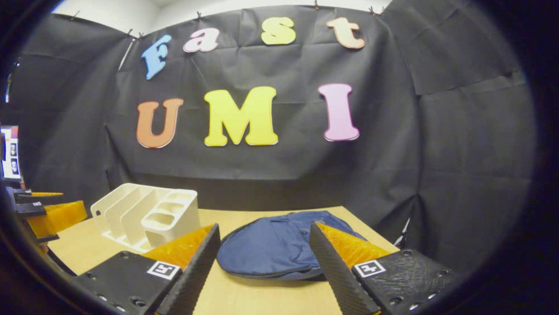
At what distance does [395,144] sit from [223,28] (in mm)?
1235

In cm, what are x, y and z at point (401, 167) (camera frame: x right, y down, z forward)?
(63.9, 7.0, 78.6)

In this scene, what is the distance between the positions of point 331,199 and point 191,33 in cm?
139.4

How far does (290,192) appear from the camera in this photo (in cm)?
85.1

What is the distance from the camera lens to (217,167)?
0.81 m

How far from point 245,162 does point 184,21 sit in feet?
3.96

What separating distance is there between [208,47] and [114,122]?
0.77 meters

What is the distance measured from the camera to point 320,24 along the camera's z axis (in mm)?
786

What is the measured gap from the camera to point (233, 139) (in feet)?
2.67

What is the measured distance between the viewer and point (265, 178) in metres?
0.82

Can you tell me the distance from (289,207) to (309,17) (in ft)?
4.19

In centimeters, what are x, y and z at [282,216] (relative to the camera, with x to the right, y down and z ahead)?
(1.2, 22.5, 58.2)

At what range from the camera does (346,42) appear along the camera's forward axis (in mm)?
780

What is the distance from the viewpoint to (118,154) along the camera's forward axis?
75.2 cm

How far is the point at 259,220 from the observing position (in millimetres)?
550

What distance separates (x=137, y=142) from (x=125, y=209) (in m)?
0.52

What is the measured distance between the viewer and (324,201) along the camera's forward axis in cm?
88.4

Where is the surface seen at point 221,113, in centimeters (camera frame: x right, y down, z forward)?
(-27.6, -23.9, 80.5)
